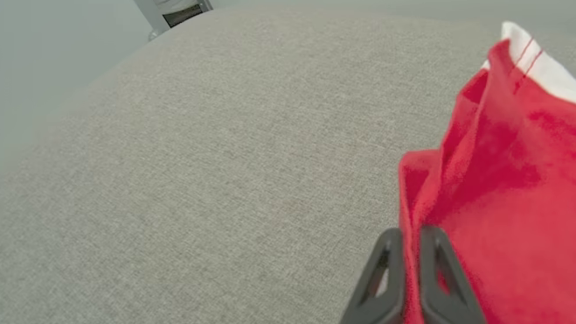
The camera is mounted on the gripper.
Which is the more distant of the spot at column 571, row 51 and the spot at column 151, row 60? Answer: spot at column 151, row 60
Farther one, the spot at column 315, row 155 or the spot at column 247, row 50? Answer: spot at column 247, row 50
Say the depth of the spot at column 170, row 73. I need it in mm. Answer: 475
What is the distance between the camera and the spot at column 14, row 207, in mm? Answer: 401
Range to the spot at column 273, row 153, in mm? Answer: 306
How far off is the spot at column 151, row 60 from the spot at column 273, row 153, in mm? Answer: 275
